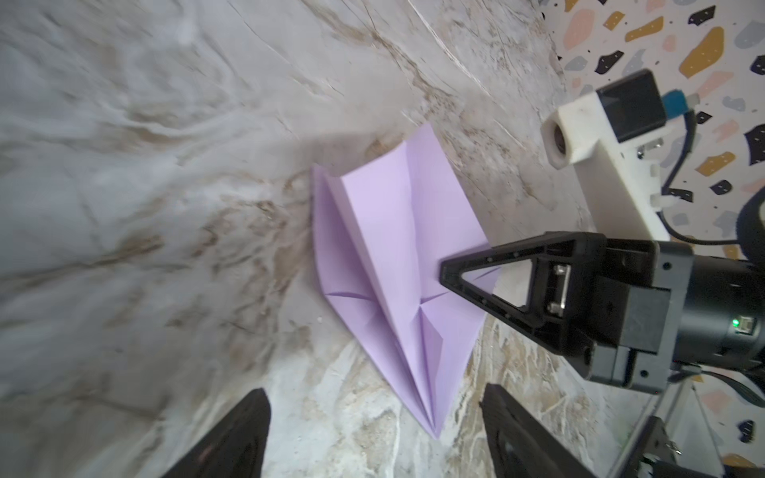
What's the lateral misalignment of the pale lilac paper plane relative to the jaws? Something like 1.3 centimeters to the right.
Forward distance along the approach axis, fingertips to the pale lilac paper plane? About 9.7 centimeters along the axis.
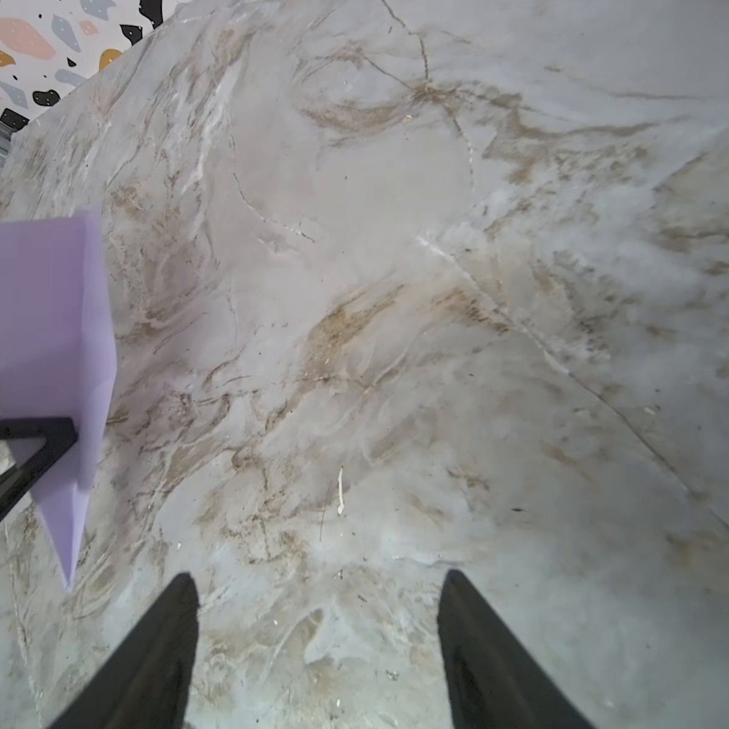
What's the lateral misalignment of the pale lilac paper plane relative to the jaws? Something like 13.6 centimeters to the left.
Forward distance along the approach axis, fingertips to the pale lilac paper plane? About 13.3 centimeters along the axis.
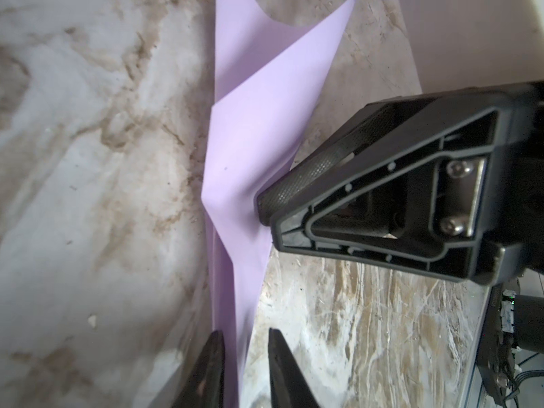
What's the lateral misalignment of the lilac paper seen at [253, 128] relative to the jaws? Something like 0.5 centimeters to the right.
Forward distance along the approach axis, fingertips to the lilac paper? About 4.9 centimeters along the axis.
